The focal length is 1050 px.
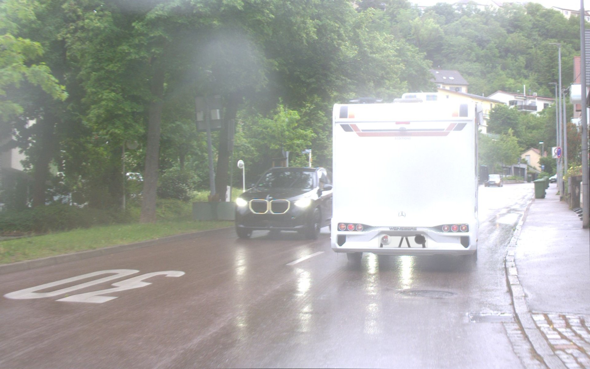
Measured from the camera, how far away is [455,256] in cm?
1568

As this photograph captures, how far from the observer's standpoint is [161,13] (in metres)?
23.4

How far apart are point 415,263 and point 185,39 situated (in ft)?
37.3

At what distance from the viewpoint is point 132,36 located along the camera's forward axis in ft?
81.4

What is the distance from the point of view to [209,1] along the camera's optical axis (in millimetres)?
22869

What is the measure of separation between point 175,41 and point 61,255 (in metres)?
7.67

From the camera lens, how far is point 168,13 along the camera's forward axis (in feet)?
76.0

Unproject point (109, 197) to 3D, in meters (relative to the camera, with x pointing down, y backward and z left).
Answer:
(0.56, -34.28, 5.98)

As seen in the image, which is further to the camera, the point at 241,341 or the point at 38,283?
the point at 38,283

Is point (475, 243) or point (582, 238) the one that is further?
point (582, 238)

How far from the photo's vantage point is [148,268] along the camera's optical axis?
16.5m

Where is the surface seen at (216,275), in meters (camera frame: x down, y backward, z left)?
(1.42, -15.80, 1.15)

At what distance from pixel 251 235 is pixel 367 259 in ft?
28.9

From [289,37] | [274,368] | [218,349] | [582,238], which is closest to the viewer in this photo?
[274,368]

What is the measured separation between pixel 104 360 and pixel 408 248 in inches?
311

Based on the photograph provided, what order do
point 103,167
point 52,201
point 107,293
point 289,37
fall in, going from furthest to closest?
point 103,167
point 52,201
point 289,37
point 107,293

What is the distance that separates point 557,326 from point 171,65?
1564cm

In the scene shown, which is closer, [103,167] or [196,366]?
[196,366]

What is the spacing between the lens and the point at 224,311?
11.7 meters

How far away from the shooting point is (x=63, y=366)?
831 cm

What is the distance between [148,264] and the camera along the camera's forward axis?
17142 millimetres

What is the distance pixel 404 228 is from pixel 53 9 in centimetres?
1211

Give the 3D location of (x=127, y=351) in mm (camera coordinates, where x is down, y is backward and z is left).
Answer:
(1451, -8992, 1417)
